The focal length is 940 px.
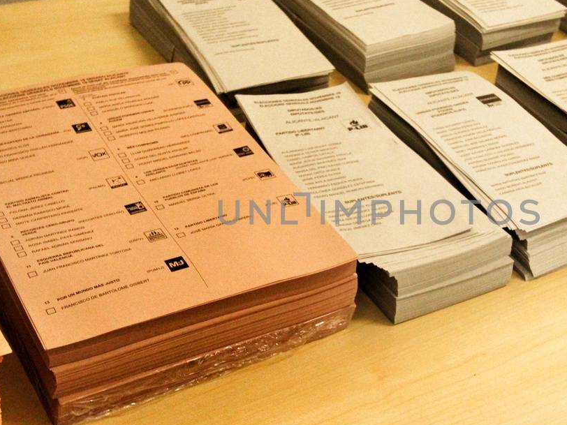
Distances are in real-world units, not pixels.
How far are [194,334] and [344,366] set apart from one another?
0.51 feet

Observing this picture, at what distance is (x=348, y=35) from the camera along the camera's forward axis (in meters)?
1.23

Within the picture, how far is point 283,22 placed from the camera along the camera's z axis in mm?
1268

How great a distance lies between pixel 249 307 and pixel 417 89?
0.45 m

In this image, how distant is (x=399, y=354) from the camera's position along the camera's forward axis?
2.94 feet

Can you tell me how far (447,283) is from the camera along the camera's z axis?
932 millimetres

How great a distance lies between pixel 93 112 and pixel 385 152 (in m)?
0.32

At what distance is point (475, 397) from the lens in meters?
0.85

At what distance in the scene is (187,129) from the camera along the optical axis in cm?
100

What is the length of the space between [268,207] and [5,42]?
2.00 feet

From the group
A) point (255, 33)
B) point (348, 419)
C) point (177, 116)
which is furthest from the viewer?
point (255, 33)

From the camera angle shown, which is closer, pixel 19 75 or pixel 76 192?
pixel 76 192

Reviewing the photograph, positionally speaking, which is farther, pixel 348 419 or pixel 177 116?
pixel 177 116

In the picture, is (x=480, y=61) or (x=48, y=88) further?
(x=480, y=61)

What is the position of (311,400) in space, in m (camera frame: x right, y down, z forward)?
(0.03, 0.17, 0.85)

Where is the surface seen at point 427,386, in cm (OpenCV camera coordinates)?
(13, 16, 86)

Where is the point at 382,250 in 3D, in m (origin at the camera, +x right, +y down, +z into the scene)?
(0.10, 0.04, 0.90)

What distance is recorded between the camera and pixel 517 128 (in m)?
1.11

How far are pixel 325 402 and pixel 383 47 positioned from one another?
0.55 meters

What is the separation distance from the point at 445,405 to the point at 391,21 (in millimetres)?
602

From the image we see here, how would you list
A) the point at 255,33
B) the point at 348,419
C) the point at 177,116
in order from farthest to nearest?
the point at 255,33 > the point at 177,116 > the point at 348,419

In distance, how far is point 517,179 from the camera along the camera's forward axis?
3.35 ft

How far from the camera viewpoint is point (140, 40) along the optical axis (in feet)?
4.48
